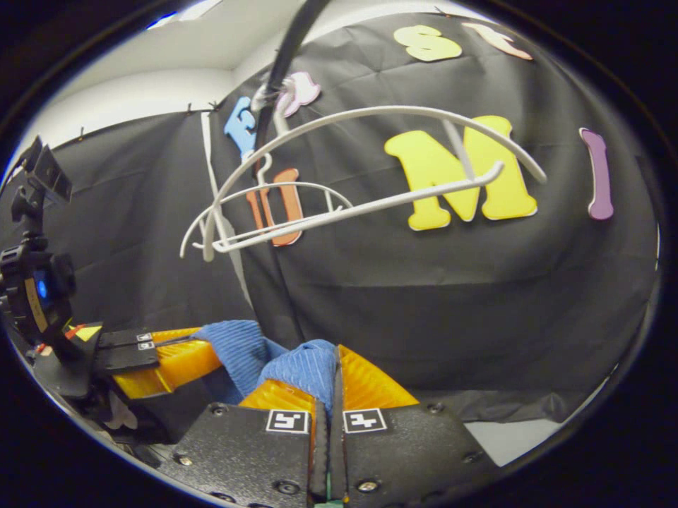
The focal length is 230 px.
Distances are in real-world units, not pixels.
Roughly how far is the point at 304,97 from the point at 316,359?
908 mm

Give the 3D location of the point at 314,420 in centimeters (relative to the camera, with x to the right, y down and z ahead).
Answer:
(-0.8, 7.2, 6.3)

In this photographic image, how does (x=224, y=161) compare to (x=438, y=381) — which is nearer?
(x=438, y=381)

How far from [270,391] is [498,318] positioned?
0.648m

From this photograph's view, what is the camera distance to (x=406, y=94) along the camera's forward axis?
485mm

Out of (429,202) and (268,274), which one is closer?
(429,202)

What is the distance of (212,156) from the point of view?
949mm

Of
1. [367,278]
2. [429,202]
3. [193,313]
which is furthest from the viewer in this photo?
[193,313]

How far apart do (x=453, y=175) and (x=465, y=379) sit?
0.715 meters

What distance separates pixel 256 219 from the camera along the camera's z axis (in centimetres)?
91.1

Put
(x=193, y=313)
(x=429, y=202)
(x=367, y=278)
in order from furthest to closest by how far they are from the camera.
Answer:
(x=193, y=313), (x=367, y=278), (x=429, y=202)

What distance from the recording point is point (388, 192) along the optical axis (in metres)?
0.593

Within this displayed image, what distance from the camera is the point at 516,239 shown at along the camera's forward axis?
437 mm

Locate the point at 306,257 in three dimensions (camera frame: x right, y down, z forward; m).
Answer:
(-0.110, 0.012, 0.773)

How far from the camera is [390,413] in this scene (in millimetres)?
61

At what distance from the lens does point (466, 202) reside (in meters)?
0.487

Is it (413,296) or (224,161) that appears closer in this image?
(413,296)

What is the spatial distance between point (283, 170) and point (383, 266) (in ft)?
1.709

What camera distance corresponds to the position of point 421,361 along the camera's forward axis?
0.630 metres

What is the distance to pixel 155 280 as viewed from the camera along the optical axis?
0.795 m

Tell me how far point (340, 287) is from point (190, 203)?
2.632ft

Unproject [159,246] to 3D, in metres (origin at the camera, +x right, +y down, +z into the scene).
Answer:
(-0.804, -0.045, 0.788)

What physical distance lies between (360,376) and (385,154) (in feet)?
2.026
